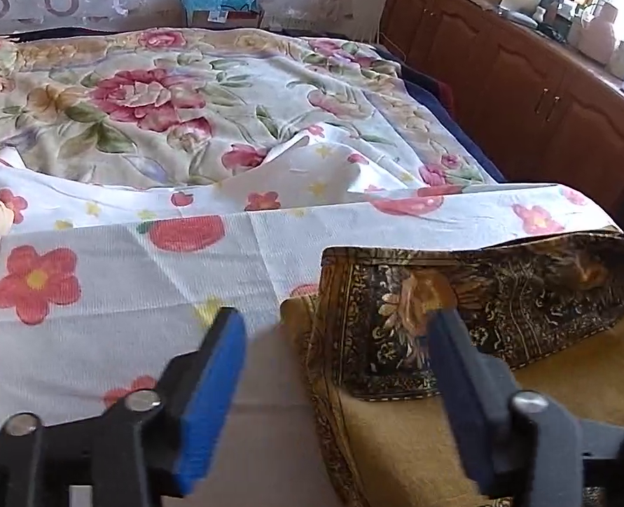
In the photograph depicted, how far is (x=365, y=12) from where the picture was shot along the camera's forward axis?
189.2cm

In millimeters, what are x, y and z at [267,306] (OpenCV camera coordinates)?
(-23, 28, 225)

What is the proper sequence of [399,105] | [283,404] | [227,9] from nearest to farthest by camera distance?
[283,404], [399,105], [227,9]

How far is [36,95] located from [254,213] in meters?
0.797

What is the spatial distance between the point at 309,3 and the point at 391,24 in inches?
16.80

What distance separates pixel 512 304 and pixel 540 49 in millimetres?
1386

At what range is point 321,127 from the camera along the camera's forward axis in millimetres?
851

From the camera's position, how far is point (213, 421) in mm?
92

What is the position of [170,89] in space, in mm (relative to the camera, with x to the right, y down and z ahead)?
(-312, -348, 858)

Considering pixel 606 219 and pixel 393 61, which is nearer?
pixel 606 219

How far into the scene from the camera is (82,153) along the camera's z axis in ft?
2.149

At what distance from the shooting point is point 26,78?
780 mm

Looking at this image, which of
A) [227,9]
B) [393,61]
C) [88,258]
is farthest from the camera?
[227,9]

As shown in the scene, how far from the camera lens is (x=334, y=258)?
0.584 feet

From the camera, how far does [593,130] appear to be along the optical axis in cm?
108.2

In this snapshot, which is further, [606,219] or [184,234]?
[606,219]

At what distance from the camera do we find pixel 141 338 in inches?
7.76

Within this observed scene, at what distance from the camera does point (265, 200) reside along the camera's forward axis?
2.004ft

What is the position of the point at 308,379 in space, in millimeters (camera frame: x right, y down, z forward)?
(-2, 59, 198)

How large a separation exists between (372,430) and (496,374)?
0.083m

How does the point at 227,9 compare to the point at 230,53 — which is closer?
the point at 230,53

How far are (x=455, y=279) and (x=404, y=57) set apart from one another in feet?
6.376

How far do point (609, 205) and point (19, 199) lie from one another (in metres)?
1.410
